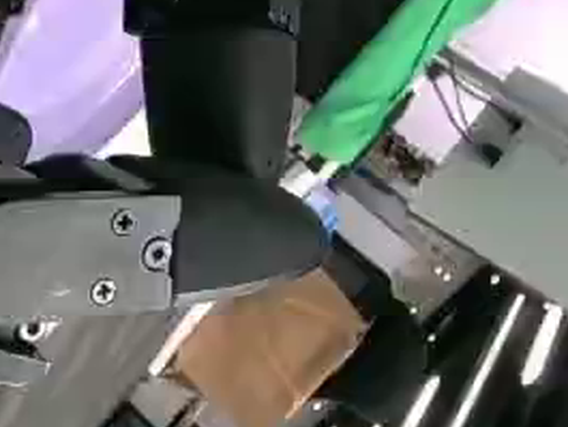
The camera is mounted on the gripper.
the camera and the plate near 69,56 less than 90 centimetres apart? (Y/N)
Y.
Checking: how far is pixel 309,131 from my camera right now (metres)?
1.059 metres.
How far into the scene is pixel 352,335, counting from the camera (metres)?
1.653 metres.
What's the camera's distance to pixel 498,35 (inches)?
90.6 inches.
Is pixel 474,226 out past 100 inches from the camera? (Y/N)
N.
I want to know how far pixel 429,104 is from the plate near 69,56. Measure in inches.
79.9 inches.
